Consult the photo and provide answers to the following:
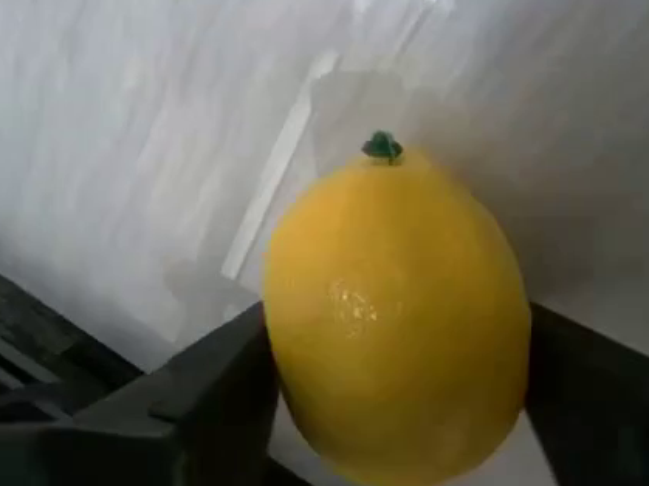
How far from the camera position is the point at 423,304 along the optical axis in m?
0.08

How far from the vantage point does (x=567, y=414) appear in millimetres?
79

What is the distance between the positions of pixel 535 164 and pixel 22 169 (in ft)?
0.47

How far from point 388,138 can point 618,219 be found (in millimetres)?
54

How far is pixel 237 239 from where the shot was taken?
0.14 meters

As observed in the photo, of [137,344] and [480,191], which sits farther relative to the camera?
[137,344]

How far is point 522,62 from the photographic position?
0.10 m

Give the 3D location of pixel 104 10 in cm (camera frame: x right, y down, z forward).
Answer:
(-5.3, -5.6, 12.3)

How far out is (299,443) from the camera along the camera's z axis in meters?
0.16

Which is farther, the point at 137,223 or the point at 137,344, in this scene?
the point at 137,344

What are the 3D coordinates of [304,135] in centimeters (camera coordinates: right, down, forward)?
(-0.5, -2.6, 11.9)

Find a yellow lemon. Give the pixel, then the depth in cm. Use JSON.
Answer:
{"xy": [395, 290], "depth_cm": 7.8}

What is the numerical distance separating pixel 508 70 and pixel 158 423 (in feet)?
0.29

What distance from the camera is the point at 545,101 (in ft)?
0.33

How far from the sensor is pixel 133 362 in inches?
6.79

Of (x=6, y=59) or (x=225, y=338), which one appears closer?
(x=225, y=338)

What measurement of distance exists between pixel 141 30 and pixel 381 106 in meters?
0.06

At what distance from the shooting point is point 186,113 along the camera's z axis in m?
0.13
